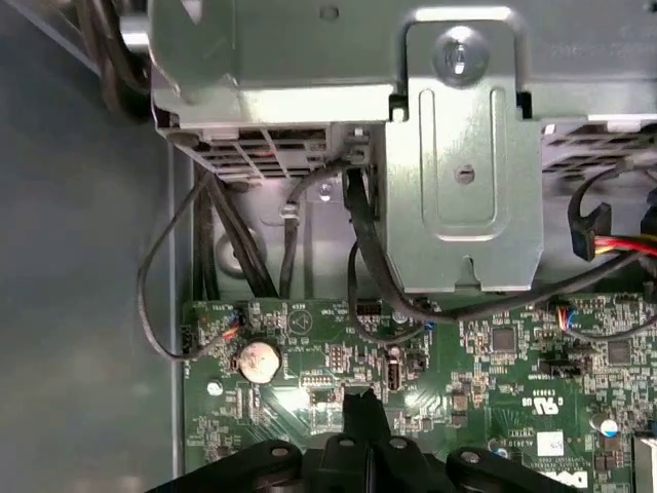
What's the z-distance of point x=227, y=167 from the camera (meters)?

~0.185 m

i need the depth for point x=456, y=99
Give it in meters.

~0.123 m

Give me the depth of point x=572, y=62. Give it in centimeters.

~12.4 cm

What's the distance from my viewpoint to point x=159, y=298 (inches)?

~7.2 in

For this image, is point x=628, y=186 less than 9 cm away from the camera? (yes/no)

no

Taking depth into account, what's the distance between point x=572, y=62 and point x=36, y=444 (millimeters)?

~186 mm

